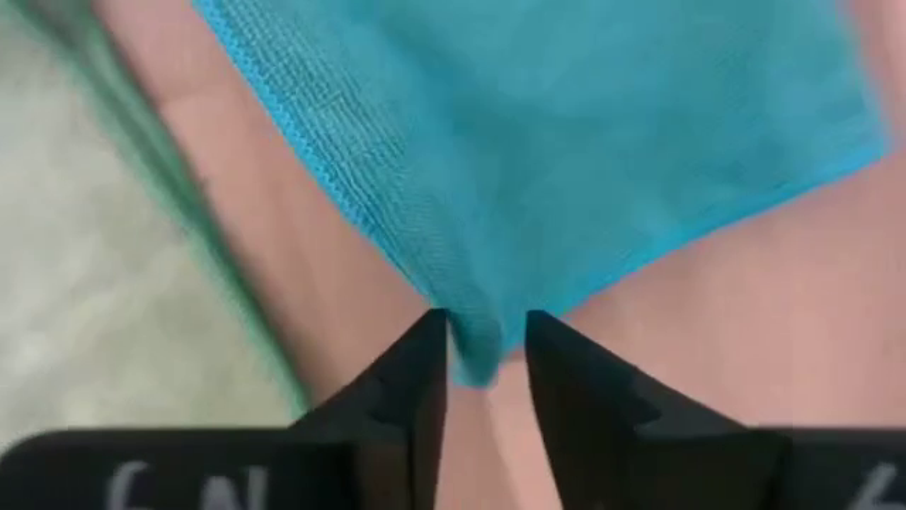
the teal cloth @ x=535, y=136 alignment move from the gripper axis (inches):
right 0.6, up 1.5
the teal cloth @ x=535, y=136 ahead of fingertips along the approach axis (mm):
45
